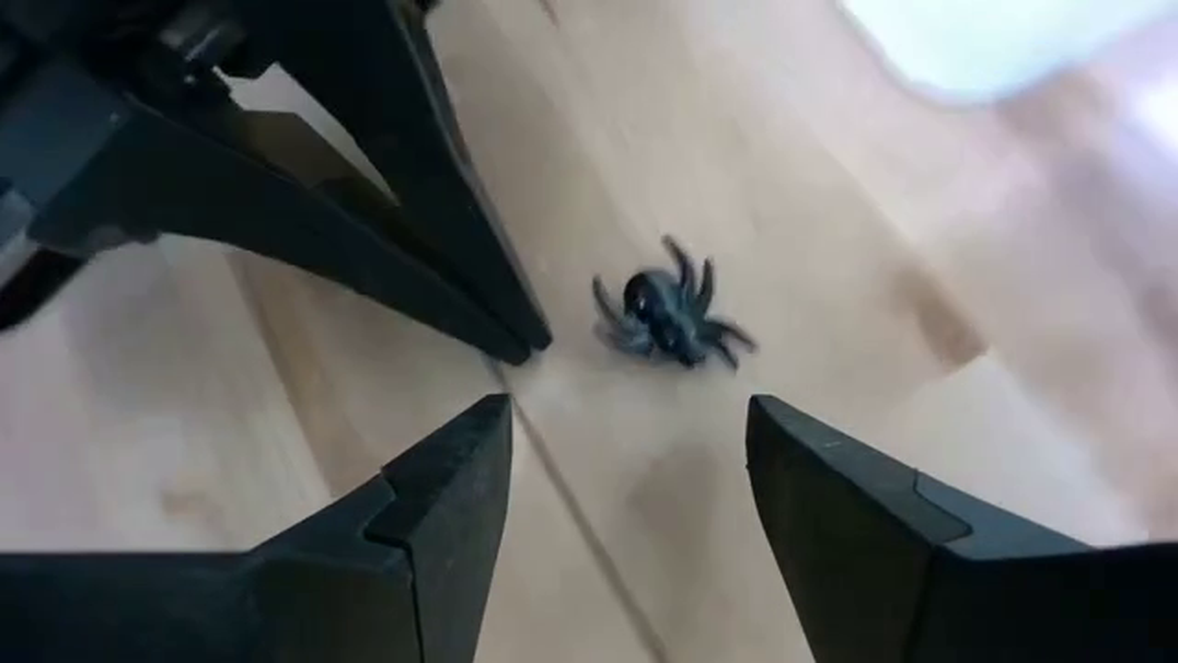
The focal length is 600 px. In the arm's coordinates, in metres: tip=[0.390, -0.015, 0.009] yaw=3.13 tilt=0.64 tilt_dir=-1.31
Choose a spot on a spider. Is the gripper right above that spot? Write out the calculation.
Spider: pixel (667, 317)
Spot straight below the gripper: (647, 436)
Gap right in the picture ≈ 0.006 m
Gap up in the picture ≈ 0.024 m
Picture right, in the arm's axes = (cos(yaw), sin(yaw)) = (cos(3.13), sin(3.13)) = (-1.000, 0.012)
Picture up, in the arm's axes = (-sin(yaw), cos(yaw)) = (-0.012, -1.000)
Move = gap right * picture right + gap up * picture up = 0.006 * (-1.000, 0.012) + 0.024 * (-0.012, -1.000) = (-0.006, -0.024) m
Target = tip + move = (0.390, -0.015) + (-0.006, -0.024) = (0.384, -0.039) m
Distance to move = sqrt((-0.006)^2 + (-0.024)^2) = 0.025 m
Lined up (within 0.02 m)? 0.025 >= 0.02, so no
